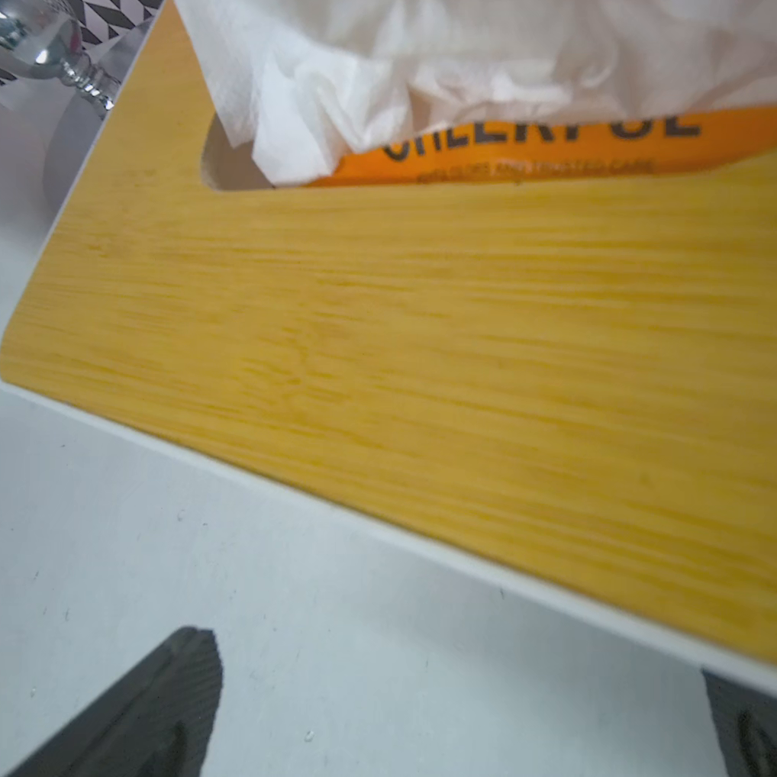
Tell the distance of the fingers tips to the wood-lidded box at 532,362. Answer in cm. -> I'd put it at 5.7 cm.
